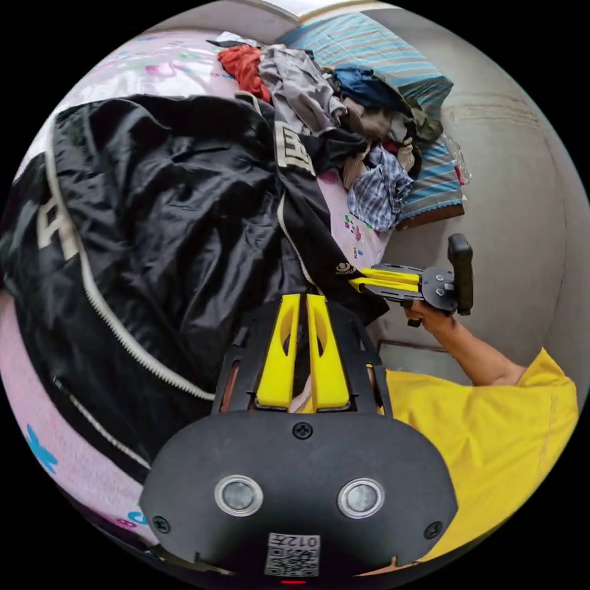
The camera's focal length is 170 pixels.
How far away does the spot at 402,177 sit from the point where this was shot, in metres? Approximately 0.595 m.
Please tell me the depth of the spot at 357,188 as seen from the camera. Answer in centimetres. Depth: 59.9 cm.
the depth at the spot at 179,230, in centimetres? Roughly 17.1 cm from the viewpoint.
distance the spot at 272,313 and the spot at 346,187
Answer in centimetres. About 68.8 cm, straight-line.
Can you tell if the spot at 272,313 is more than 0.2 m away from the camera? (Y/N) N
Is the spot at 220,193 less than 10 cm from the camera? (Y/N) N
